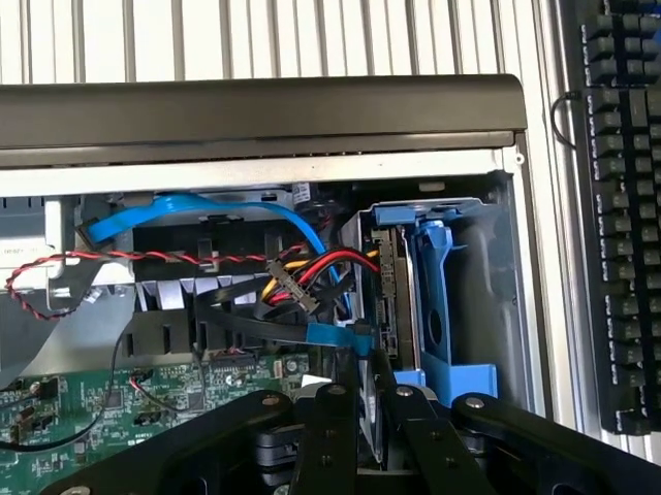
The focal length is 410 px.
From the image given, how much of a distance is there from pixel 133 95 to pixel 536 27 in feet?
1.234

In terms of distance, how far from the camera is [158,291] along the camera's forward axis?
22.9 centimetres

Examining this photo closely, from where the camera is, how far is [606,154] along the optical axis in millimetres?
339

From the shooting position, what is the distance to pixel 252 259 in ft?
0.730

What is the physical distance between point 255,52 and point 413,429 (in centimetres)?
34.8

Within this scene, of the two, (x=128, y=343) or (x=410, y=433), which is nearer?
(x=410, y=433)

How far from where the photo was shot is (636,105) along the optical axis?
33.8cm

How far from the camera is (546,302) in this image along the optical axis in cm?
36.2

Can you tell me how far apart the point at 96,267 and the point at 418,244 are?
0.560 ft

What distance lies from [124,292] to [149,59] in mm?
196

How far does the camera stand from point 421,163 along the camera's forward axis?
0.174 meters

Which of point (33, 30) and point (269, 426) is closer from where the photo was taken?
point (269, 426)

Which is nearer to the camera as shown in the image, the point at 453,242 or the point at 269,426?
the point at 269,426

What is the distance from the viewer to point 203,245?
0.722ft

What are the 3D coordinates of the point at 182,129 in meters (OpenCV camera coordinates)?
(-0.060, -0.050, 0.164)

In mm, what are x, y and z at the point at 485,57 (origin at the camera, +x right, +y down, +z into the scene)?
(143, -180, 371)

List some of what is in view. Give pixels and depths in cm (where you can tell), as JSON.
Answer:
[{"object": "disk", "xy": [394, 300], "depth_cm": 18.8}, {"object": "blue data cable", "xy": [206, 203]}, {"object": "keyboard", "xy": [620, 207], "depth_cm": 33.1}]

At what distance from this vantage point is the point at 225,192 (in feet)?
0.607
